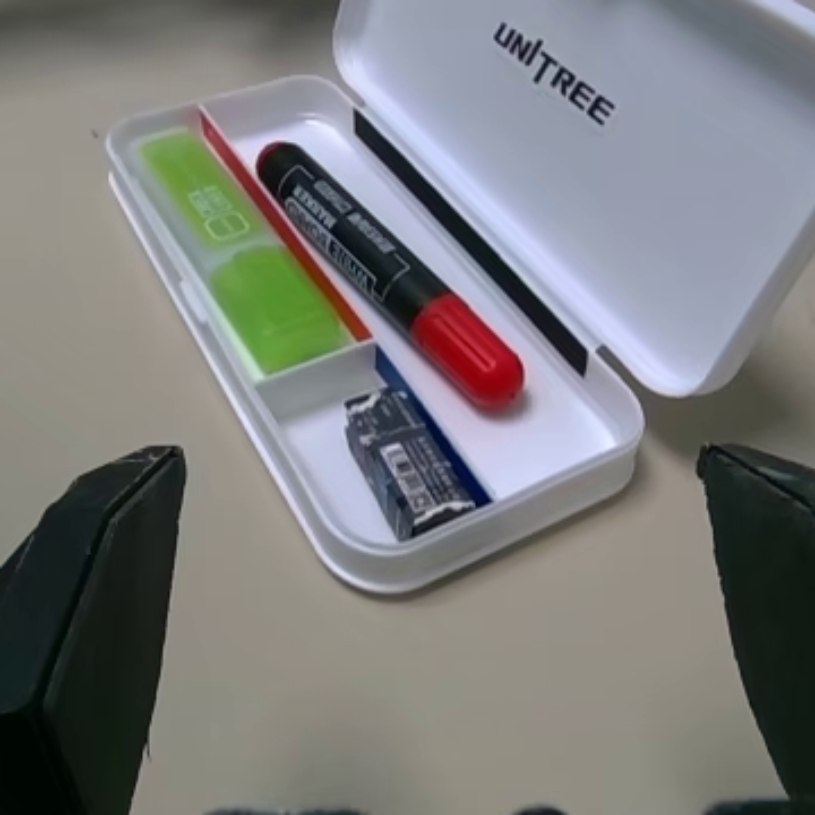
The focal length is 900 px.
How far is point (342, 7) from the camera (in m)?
0.305
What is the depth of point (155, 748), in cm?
17.5
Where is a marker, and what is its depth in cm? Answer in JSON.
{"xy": [390, 275], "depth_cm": 24.8}
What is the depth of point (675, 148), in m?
0.210
